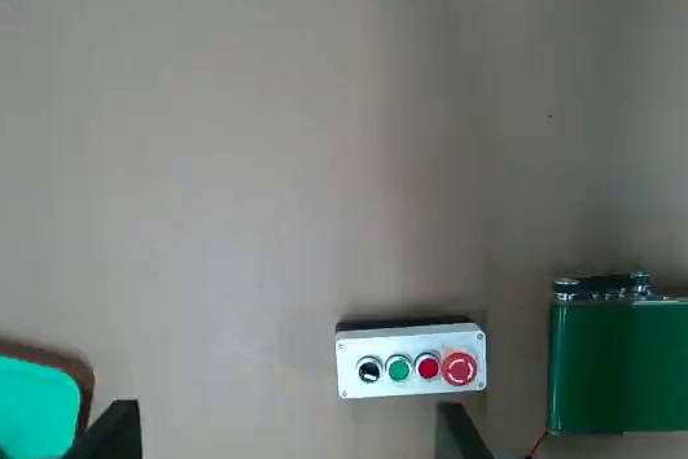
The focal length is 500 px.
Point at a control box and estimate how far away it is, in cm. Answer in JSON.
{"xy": [421, 359], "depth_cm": 56.2}
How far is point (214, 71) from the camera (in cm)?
60.0
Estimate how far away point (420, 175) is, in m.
0.610
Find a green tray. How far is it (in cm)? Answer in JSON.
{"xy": [26, 402], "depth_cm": 66.1}
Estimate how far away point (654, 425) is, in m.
0.578
